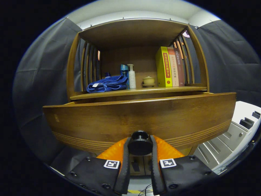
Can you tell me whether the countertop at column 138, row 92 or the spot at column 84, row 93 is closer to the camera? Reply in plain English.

For the countertop at column 138, row 92 versus the spot at column 84, row 93, closer to the camera is the countertop at column 138, row 92.

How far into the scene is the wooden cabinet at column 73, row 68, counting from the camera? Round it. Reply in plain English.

In camera coordinates, the wooden cabinet at column 73, row 68 has a depth of 0.32 m.

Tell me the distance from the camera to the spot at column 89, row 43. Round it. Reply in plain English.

From the viewpoint of this photo, the spot at column 89, row 43 is 0.43 m away.

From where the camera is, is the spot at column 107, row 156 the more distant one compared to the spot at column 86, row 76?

no

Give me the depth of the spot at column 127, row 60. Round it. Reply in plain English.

The spot at column 127, row 60 sits 0.63 m from the camera.

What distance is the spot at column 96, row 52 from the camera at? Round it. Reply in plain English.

The distance from the camera to the spot at column 96, row 52 is 0.53 m.

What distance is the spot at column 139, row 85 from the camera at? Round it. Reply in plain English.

The spot at column 139, row 85 appears at a camera distance of 0.65 m.

